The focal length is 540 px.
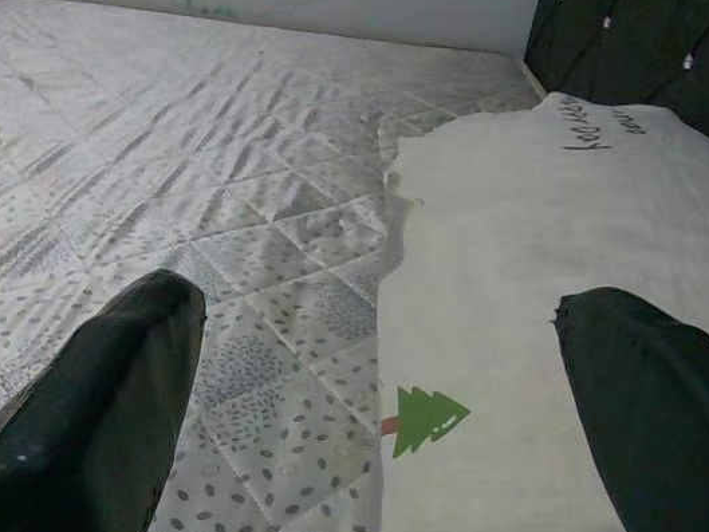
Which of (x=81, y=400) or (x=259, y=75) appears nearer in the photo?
(x=81, y=400)

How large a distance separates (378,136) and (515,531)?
70.8cm

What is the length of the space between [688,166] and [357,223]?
1.114ft

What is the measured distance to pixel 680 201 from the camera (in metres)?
0.348

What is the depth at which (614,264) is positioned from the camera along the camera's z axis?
30.6 centimetres

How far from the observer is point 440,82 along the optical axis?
1109mm

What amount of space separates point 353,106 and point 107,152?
1.374 ft

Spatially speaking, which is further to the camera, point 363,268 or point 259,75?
point 259,75

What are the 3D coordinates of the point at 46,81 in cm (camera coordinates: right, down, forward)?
(-50.8, -30.5, 88.8)

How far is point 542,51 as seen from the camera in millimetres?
1176

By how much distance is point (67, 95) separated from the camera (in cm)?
84.5

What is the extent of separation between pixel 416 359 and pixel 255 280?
0.250 meters

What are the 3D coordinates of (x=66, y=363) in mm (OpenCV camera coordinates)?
(-35, 12, 65)

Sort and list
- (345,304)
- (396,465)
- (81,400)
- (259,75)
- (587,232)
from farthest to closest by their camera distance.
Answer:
(259,75) > (345,304) > (587,232) > (396,465) > (81,400)

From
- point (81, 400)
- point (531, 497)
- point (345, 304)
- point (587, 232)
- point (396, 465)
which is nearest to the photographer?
point (81, 400)

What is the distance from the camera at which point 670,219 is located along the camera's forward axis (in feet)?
1.089

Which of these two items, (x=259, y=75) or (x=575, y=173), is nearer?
(x=575, y=173)

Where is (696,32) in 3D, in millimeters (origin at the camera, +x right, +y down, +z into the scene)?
(391, -267, 640)

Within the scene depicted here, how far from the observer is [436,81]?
1.114m

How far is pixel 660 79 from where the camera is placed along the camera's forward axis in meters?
0.701

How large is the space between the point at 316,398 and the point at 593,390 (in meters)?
0.344

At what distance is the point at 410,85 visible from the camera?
107.5cm

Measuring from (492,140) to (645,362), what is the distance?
44.9 cm
